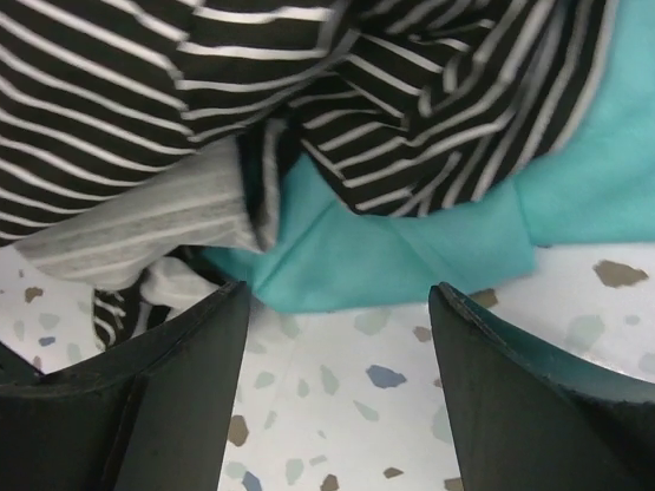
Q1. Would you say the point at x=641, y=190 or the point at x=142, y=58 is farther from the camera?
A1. The point at x=641, y=190.

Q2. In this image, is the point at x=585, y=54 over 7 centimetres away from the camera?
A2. Yes.

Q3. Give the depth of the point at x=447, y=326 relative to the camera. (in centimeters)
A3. About 12.7 centimetres.

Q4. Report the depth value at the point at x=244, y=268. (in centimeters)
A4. About 24.1 centimetres.

